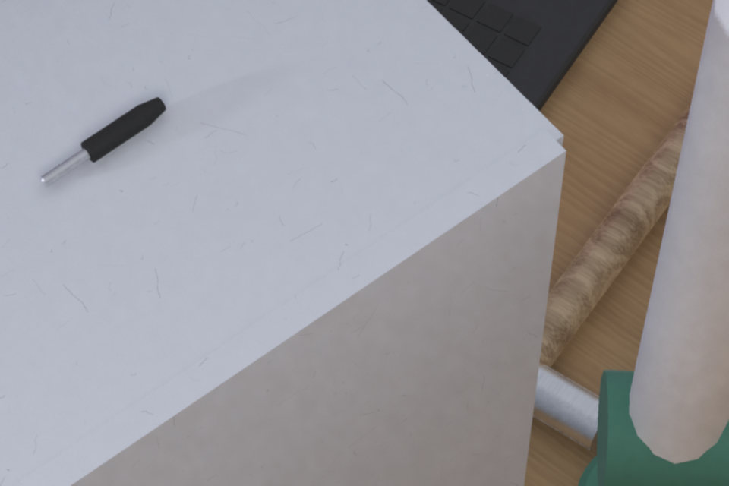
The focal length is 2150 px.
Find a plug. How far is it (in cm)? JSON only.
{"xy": [108, 138], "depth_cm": 68.4}
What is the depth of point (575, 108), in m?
1.25
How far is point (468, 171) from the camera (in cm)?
68.5
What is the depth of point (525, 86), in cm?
124.9
